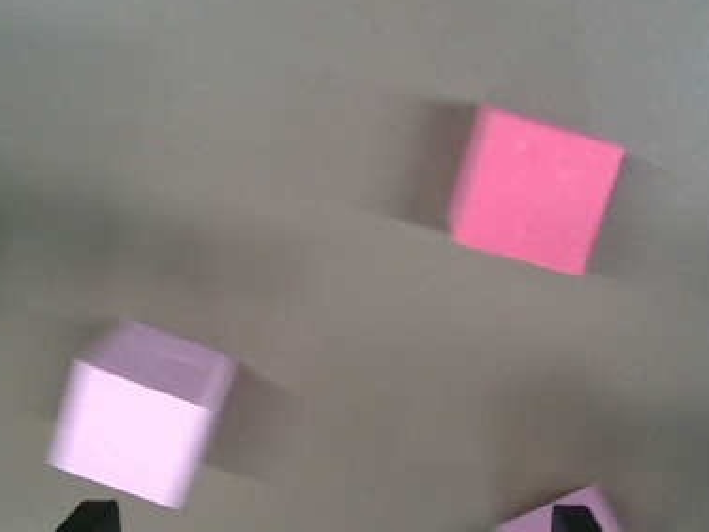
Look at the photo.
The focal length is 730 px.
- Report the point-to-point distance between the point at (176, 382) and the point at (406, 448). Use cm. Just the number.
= 14
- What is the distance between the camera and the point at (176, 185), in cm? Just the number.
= 39
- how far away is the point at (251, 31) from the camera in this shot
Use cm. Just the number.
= 36
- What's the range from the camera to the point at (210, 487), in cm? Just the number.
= 43
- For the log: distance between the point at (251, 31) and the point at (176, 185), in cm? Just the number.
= 9
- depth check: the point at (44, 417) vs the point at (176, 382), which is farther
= point at (44, 417)
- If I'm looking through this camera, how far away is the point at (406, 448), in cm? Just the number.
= 42
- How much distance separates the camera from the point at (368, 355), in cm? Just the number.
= 40
